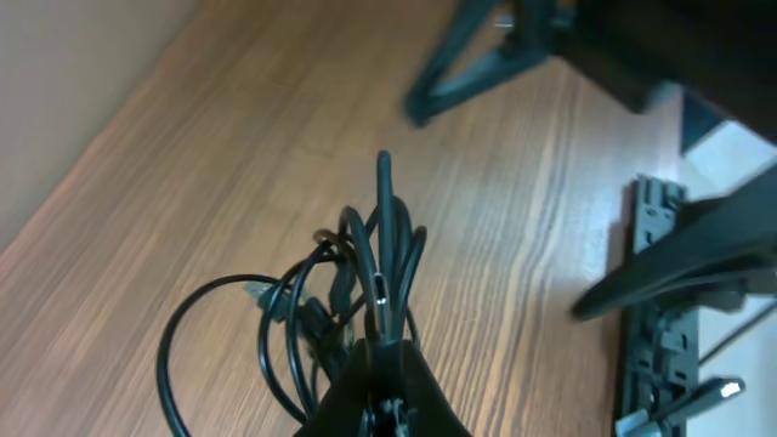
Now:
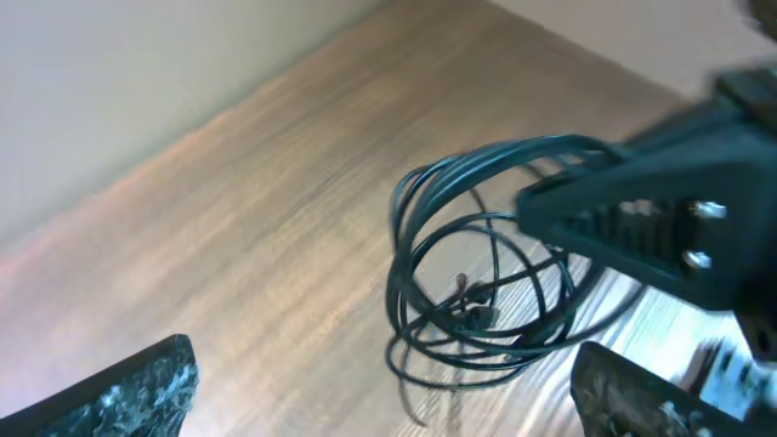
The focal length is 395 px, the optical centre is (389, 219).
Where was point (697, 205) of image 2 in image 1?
moved
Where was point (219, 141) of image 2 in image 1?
[107, 169]
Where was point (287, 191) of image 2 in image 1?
[201, 192]
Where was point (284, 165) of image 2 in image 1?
[188, 168]
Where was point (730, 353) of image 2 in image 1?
[648, 182]
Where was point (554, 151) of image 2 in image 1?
moved
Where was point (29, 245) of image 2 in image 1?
out of view
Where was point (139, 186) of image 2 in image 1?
[35, 247]
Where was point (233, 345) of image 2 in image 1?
[208, 359]
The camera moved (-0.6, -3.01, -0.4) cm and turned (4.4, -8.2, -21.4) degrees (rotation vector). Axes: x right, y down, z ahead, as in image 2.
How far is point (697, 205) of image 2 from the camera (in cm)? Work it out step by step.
Same point in image 1: it moved, so can't triangulate
Depth ≈ 12.8 cm
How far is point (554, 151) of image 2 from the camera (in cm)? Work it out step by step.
Same point in image 1: it moved, so can't triangulate
Depth ≈ 15.1 cm
